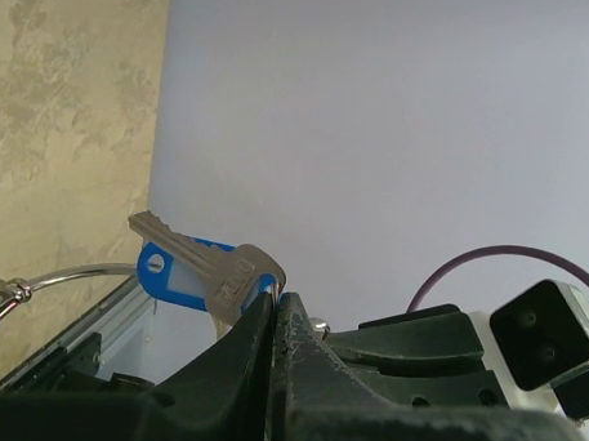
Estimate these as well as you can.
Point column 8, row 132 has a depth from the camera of 46.0cm.
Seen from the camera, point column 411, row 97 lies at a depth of 72.8cm.
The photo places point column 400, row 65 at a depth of 71.9cm.
